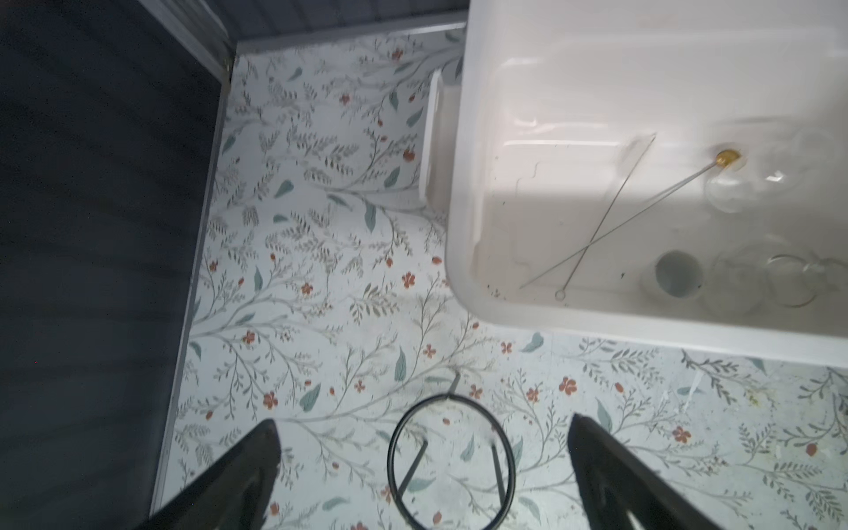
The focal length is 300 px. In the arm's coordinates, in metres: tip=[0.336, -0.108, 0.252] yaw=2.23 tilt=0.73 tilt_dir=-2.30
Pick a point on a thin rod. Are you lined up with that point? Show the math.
Thin rod: pixel (422, 449)
Going straight down, the gripper lands at: (456, 373)
Error right in the picture ≈ -0.037 m
Error up in the picture ≈ -0.071 m
Picture right, in the arm's axes = (cos(yaw), sin(yaw)) = (cos(2.23), sin(2.23)) = (-0.612, 0.790)
Picture up, in the arm's axes = (-sin(yaw), cos(yaw)) = (-0.790, -0.612)
Move = error right × picture right + error up × picture up = -0.037 × (-0.612, 0.790) + (-0.071) × (-0.790, -0.612) = (0.079, 0.014) m
New position = tip + move = (0.336, -0.108) + (0.079, 0.014) = (0.415, -0.094) m
Length of the move = √(0.079² + 0.014²) = 0.080 m
Lined up (within 0.02 m)? 0.080 ≥ 0.02, so no
